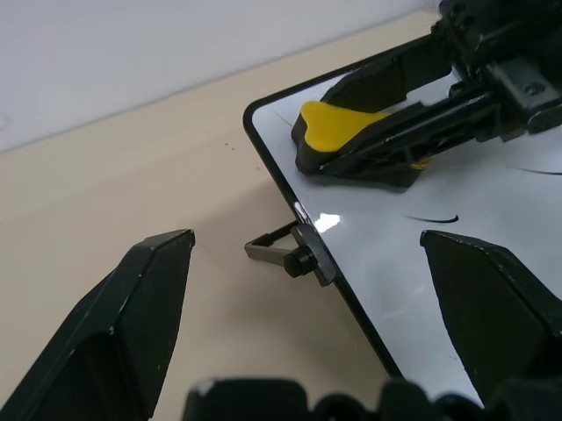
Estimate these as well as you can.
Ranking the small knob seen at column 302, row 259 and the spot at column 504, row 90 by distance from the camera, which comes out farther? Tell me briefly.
Farther: the small knob seen at column 302, row 259

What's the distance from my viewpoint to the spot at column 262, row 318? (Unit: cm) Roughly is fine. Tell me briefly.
Depth: 25 centimeters.

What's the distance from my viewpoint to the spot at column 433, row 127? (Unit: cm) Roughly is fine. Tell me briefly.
Depth: 14 centimeters.

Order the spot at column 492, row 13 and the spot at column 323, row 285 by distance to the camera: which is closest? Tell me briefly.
Pretty sure it's the spot at column 492, row 13.

